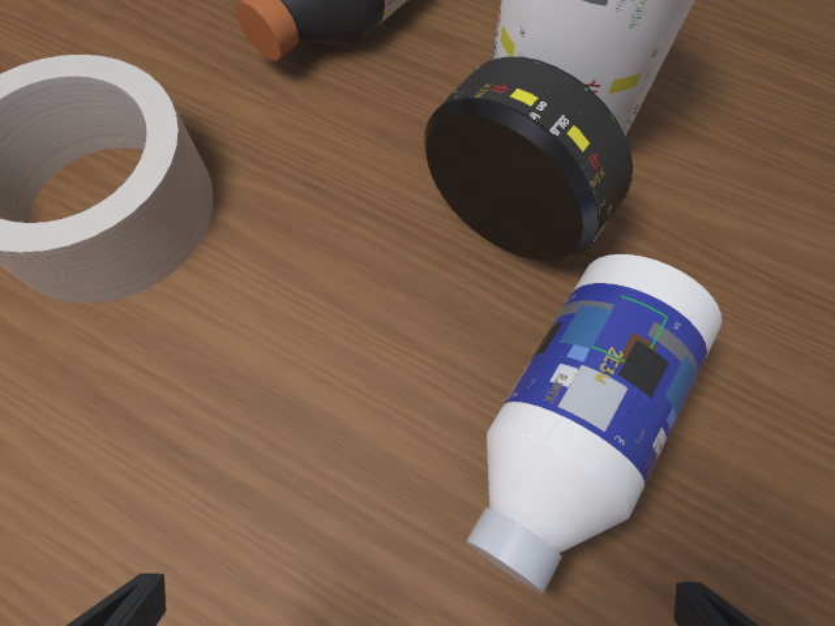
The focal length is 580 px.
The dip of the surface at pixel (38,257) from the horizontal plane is 89 degrees.
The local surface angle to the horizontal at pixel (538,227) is 90 degrees.
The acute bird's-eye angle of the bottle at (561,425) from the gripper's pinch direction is 58 degrees.
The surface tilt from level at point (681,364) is 37 degrees.
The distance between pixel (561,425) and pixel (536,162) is 3.7 inches.
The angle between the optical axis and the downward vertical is 23 degrees.
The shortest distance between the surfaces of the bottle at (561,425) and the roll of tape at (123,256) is 6.3 inches.
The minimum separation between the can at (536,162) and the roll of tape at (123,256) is 4.1 inches.
